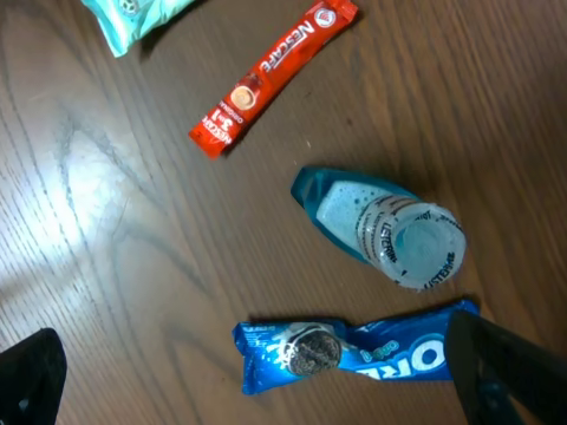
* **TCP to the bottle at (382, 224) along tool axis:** 2.0in.
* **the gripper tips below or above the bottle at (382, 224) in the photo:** Below.
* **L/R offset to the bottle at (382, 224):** Right: 2.0in.
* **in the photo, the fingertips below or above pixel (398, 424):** Above.
